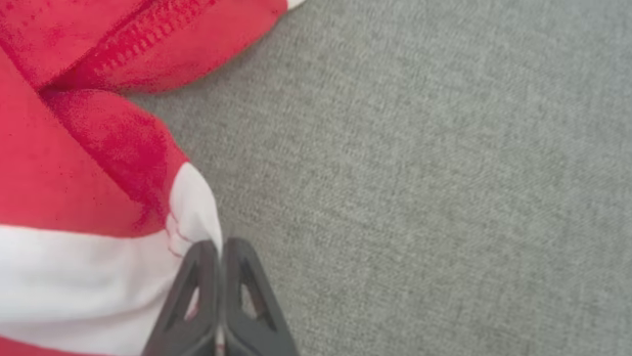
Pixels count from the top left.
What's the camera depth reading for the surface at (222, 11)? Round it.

13 centimetres

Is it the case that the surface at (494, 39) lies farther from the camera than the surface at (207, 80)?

yes

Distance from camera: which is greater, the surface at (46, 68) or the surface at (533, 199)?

the surface at (533, 199)

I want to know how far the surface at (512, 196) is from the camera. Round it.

15 centimetres

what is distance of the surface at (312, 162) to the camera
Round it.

14 centimetres

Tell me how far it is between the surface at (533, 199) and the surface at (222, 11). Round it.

10 centimetres

